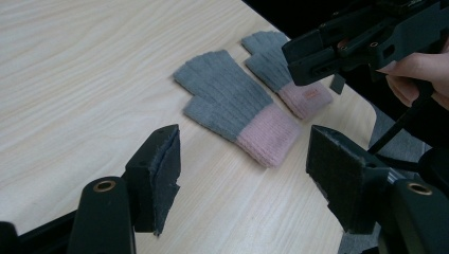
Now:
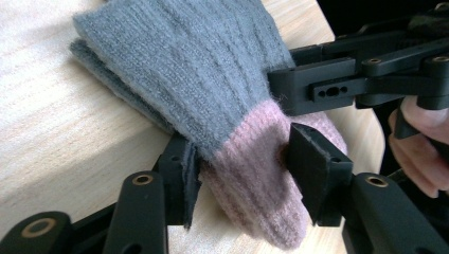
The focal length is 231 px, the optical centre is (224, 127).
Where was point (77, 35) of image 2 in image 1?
[182, 110]
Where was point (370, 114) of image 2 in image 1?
[356, 98]
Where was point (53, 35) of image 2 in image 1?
[176, 112]
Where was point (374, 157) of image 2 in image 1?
[365, 125]
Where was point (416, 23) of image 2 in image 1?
moved
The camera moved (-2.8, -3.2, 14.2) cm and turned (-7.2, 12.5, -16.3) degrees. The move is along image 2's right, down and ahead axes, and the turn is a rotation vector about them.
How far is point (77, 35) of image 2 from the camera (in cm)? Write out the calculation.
Same point in image 1: (182, 110)
Lens distortion: small
Without the rotation = (182, 110) rotated by (7.2, -12.5, 16.3) degrees = (138, 59)
Parallax in x = 138 - 77 = 61 px
Pixels from centre = 138 - 224 = -86 px
Depth = (focal length * move right - pixels from centre * move ahead) / parallax = (231 * (-2.8) - (-86) * 14.2) / 61 = (-646.8 - (-1221.2)) / 61 = 574.4 / 61 = 9.4 cm
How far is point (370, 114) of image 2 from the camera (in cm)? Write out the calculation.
Same point in image 1: (356, 98)
Lens distortion: small
Without the rotation = (356, 98) rotated by (7.2, -12.5, 16.3) degrees = (304, 101)
Parallax in x = 304 - 370 = -66 px
Pixels from centre = 304 - 224 = 80 px
Depth = (focal length * move right - pixels from centre * move ahead) / parallax = (231 * (-2.8) - 80 * 14.2) / (-66) = (-646.8 - 1136) / (-66) = -1782.8 / (-66) = 27.0 cm
